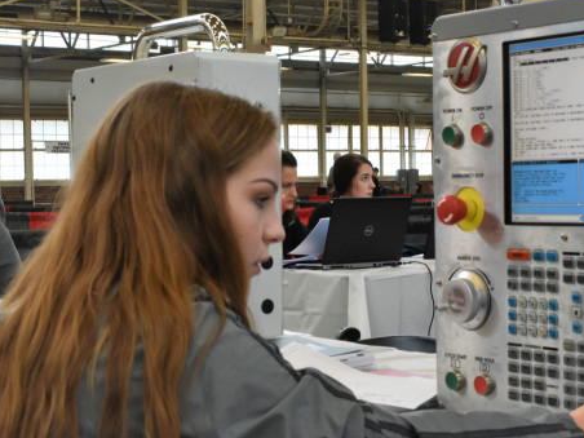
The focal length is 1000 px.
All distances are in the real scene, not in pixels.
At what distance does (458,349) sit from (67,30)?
40.9 ft

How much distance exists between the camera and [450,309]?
1.30 meters

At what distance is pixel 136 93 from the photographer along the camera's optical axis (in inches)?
39.8

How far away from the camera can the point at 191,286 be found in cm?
94

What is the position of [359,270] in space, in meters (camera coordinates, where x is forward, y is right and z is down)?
(4.24, 0.29, 0.22)

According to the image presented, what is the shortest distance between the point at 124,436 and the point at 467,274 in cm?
56

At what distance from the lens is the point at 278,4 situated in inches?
607

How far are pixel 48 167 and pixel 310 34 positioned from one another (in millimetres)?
5806

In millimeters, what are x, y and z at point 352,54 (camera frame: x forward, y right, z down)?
(18518, 1108, -3023)

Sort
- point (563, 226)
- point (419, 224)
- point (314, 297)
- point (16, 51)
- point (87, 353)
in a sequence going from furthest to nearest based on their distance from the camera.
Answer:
point (16, 51), point (419, 224), point (314, 297), point (563, 226), point (87, 353)

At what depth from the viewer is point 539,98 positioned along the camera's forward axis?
3.94 feet

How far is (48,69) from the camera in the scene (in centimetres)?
1629

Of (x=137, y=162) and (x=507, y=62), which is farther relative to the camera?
(x=507, y=62)

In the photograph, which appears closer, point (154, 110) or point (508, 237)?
point (154, 110)

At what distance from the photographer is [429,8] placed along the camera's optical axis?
11.6m

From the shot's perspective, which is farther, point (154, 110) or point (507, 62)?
point (507, 62)

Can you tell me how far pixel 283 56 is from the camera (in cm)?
1769

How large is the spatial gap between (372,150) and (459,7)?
4130mm

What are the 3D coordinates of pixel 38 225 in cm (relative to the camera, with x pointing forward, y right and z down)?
(771, -191, 5)

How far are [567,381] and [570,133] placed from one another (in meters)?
0.29

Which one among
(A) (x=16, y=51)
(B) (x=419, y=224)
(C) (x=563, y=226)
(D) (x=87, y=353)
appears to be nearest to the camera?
(D) (x=87, y=353)

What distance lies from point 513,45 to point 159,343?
2.03ft

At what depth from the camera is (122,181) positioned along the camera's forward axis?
0.97 m
